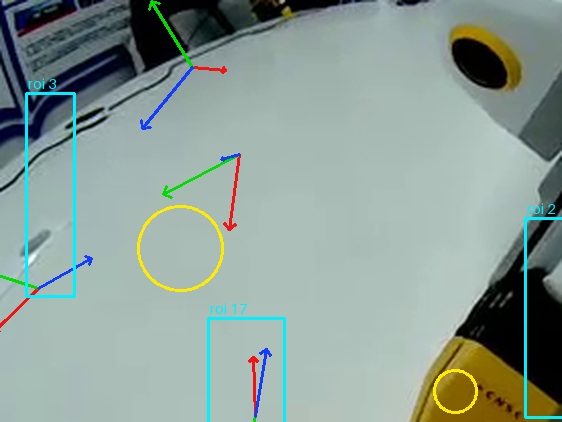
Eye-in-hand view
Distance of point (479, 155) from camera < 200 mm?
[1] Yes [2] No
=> 2
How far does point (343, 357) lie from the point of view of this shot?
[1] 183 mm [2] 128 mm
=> 1
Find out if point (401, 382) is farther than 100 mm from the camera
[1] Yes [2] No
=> 1
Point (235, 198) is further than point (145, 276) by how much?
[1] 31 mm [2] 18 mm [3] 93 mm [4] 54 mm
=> 4
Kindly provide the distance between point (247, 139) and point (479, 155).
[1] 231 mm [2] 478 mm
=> 1
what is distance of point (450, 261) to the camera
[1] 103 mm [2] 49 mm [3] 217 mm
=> 3
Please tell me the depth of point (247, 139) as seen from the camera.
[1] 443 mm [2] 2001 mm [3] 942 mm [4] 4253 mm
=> 1
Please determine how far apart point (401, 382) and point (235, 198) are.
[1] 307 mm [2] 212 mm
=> 2
